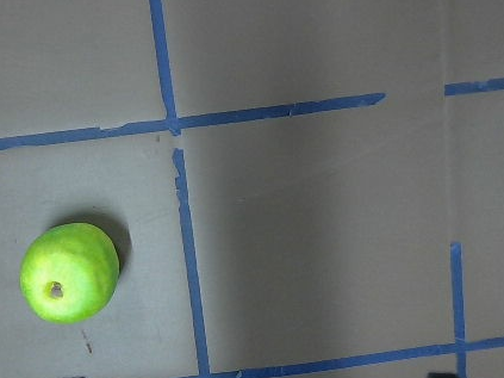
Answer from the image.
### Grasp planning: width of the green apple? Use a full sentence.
The width of the green apple is 7.6 centimeters.

